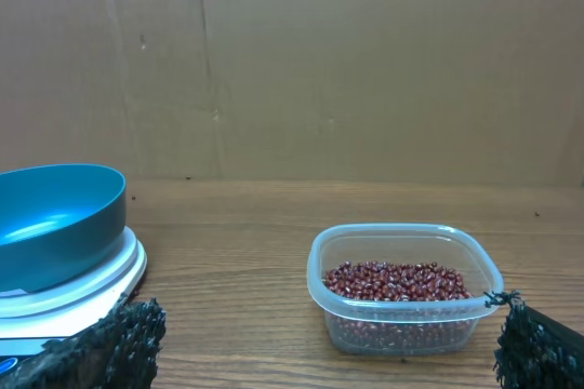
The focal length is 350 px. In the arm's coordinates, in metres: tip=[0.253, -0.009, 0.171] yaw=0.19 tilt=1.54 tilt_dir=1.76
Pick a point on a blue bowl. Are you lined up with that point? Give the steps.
Blue bowl: at (58, 201)
Spot straight below the gripper: below the image
Error right in the image ≈ -0.312 m
Error up in the image ≈ 0.278 m
Image right, in the arm's axes = (cos(yaw), sin(yaw)) = (cos(0.19), sin(0.19)) = (0.982, 0.189)
Image up, in the arm's axes = (-sin(yaw), cos(yaw)) = (-0.189, 0.982)
Move = error right · image right + error up · image up = -0.312 · (0.982, 0.189) + 0.278 · (-0.189, 0.982) = (-0.359, 0.214) m
New position = tip + move = (0.253, -0.009) + (-0.359, 0.214) = (-0.106, 0.205) m
Length of the move = √((-0.359)² + 0.214²) = 0.418 m
Lined up (within 0.02 m)? 0.418 ≥ 0.02, so no
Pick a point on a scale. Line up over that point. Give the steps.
Scale: at (41, 317)
Spot straight below the gripper: below the image
Error right in the image ≈ -0.248 m
Error up in the image ≈ 0.149 m
Image right, in the arm's axes = (cos(yaw), sin(yaw)) = (cos(0.19), sin(0.19)) = (0.982, 0.189)
Image up, in the arm's axes = (-sin(yaw), cos(yaw)) = (-0.189, 0.982)
Move = error right · image right + error up · image up = -0.248 · (0.982, 0.189) + 0.149 · (-0.189, 0.982) = (-0.272, 0.099) m
New position = tip + move = (0.253, -0.009) + (-0.272, 0.099) = (-0.019, 0.090) m
Length of the move = √((-0.272)² + 0.099²) = 0.289 m
Lined up before the move (within 0.02 m)? 0.289 ≥ 0.02, so no
